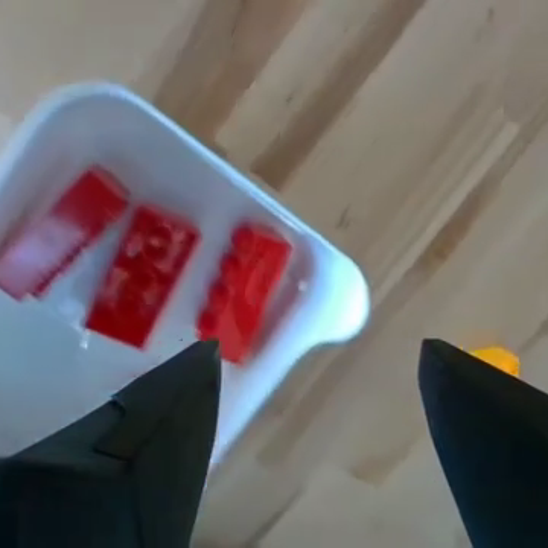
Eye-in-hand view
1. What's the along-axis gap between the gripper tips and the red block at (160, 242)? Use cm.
13 centimeters
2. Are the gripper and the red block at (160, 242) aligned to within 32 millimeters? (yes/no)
no
